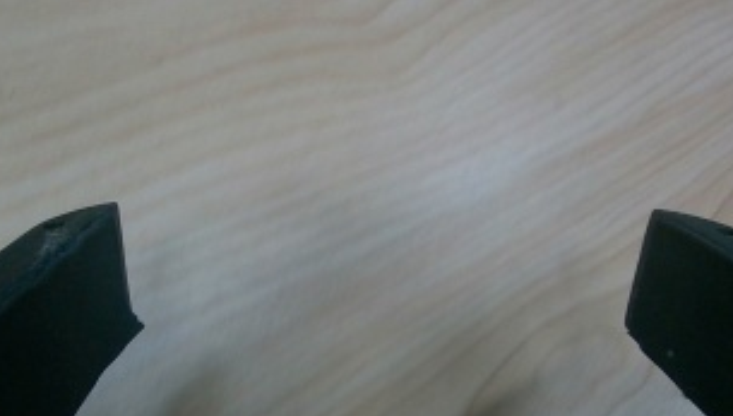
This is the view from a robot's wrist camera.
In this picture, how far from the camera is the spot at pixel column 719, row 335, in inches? approximately 3.0 inches
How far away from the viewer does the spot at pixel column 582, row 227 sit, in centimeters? approximately 13.7 centimeters
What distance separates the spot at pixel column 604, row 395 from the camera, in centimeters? approximately 11.5 centimeters
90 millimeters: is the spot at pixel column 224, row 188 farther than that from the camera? yes
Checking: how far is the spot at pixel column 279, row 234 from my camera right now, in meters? approximately 0.127 meters
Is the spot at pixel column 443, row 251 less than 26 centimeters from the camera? yes
